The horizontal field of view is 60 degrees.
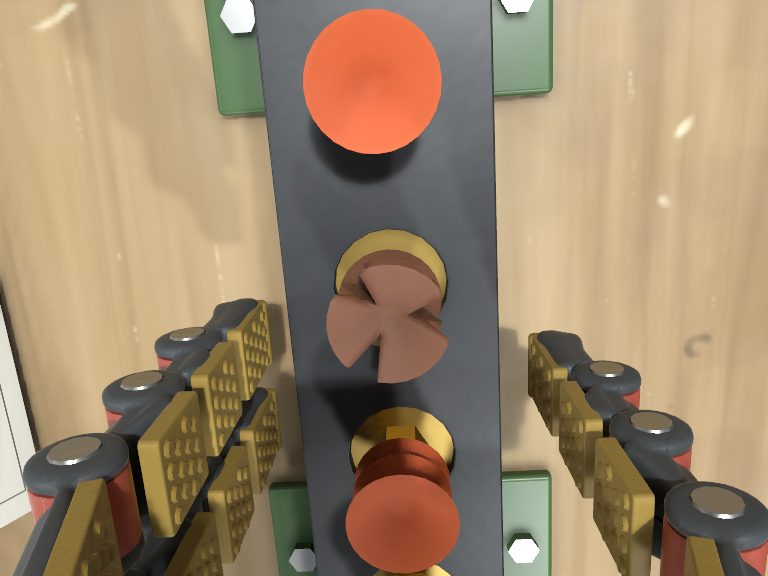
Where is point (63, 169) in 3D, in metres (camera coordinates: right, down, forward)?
(-0.111, -0.041, 0.230)

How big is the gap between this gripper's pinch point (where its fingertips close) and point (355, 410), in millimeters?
22

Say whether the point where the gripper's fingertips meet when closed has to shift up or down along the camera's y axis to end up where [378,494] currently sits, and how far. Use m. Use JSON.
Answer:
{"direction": "down", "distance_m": 0.021}

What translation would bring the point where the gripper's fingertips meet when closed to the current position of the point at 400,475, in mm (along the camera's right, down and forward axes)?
(0, 16, -14)

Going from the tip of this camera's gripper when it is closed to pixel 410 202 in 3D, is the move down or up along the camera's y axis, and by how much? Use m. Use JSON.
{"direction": "up", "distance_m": 0.049}

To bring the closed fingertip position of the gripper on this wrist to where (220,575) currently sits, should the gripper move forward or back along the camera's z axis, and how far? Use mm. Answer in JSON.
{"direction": "back", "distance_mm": 36}

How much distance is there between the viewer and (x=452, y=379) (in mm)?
181

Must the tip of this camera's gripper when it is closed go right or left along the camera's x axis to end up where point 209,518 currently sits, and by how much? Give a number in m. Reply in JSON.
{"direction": "left", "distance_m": 0.038}

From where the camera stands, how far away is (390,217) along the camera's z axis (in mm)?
169

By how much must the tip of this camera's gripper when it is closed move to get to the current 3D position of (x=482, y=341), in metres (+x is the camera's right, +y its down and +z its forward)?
(0.022, -0.013, 0.011)

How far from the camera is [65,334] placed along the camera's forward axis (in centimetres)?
24.7

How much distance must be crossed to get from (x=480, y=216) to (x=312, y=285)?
47mm

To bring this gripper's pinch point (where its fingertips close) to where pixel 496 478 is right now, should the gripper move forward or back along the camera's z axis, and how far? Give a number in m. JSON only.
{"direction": "forward", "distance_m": 0.022}

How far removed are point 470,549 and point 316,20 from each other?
0.151m

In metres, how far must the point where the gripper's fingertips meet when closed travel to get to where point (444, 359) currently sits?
0.019

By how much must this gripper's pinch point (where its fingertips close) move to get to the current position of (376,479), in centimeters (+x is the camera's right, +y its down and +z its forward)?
(-0.6, 1.9, -0.4)

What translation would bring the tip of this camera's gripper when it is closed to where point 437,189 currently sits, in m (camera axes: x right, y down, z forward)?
(0.009, -0.052, 0.000)

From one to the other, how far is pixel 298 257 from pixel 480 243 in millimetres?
47

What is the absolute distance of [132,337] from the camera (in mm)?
247

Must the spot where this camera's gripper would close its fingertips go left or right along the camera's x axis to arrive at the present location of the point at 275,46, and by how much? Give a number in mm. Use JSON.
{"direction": "left", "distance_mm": 30}
